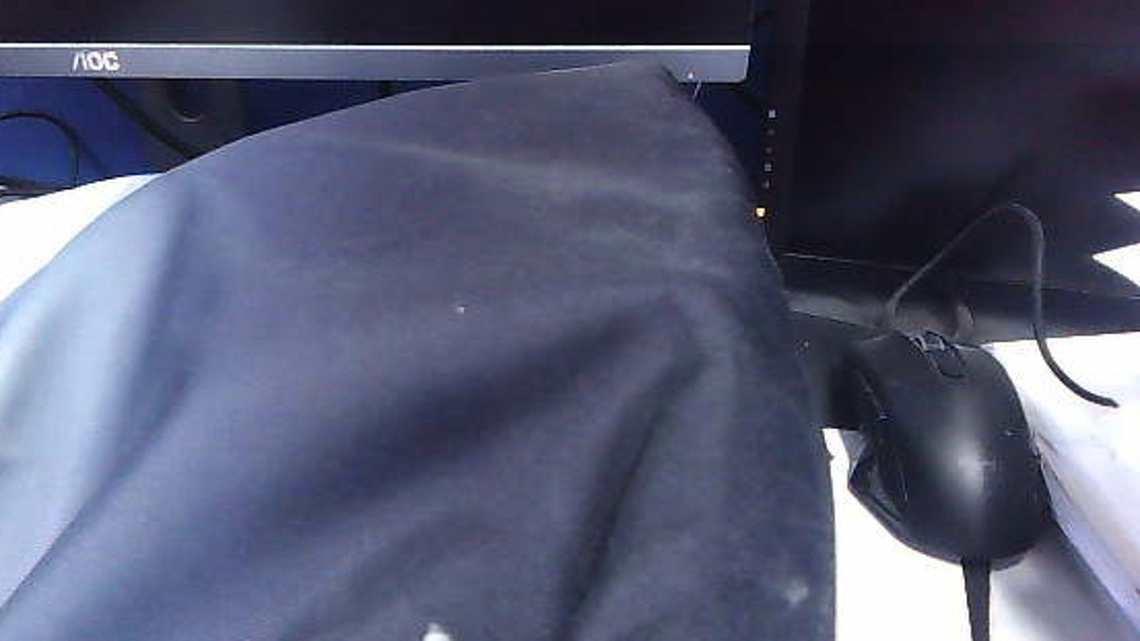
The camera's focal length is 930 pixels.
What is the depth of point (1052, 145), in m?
0.437
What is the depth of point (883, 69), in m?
0.441
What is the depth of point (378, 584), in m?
0.153
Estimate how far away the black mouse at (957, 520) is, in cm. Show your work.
True span ~ 5.4 cm
Edges: (904, 539), (1046, 489)
Span in the image = sqrt((1046 - 904)**2 + (539 - 489)**2) = 151 px
Depth = focal length * true span / span in the image = 930 * 5.4 / 151 = 33.3 cm
